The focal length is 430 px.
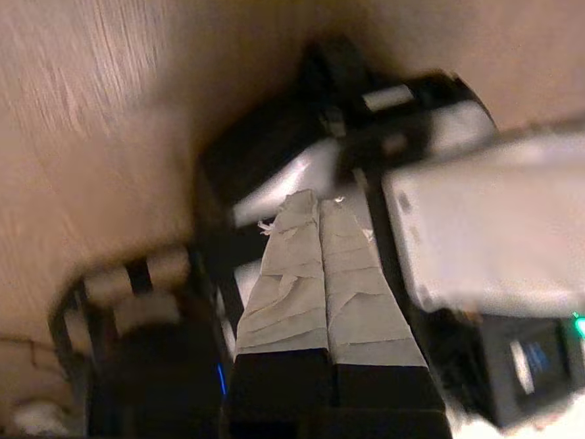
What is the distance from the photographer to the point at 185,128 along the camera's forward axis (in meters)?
0.703

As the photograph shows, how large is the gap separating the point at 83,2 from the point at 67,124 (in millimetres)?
176

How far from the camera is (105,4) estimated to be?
527 millimetres

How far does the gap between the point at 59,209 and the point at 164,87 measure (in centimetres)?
27.6

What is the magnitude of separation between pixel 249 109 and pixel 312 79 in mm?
126

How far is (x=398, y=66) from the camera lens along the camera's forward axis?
82.6 centimetres

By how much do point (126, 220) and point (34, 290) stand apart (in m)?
0.227

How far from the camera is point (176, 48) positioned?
23.75 inches

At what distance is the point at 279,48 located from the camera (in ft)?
2.238

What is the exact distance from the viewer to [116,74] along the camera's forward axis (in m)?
0.592

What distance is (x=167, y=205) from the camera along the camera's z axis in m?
0.793

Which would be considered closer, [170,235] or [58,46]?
[58,46]

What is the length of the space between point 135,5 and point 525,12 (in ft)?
2.509

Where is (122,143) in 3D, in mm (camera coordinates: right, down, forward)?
(-273, -122, 670)

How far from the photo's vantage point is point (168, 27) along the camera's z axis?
57.8 centimetres

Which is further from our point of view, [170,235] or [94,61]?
[170,235]

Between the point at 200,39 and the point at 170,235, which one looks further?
the point at 170,235

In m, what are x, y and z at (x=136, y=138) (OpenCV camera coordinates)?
(-0.251, -0.130, 0.676)

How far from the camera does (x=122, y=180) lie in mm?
716

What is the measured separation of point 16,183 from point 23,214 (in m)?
0.065

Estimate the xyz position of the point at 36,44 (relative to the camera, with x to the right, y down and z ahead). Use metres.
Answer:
(-0.323, -0.221, 0.522)
